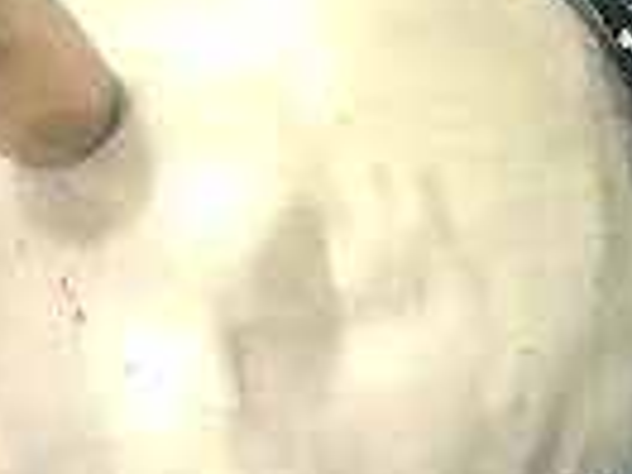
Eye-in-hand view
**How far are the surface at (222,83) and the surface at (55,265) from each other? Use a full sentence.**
From the surface at (222,83) to the surface at (55,265) it is 18.2 centimetres.

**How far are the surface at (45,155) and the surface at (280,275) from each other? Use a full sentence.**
From the surface at (45,155) to the surface at (280,275) it is 17.5 centimetres.

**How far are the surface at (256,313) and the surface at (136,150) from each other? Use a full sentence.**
From the surface at (256,313) to the surface at (136,150) it is 14.2 centimetres.

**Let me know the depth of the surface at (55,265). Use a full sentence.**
The z-distance from the camera to the surface at (55,265) is 21.1 centimetres.

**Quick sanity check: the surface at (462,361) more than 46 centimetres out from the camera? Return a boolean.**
false

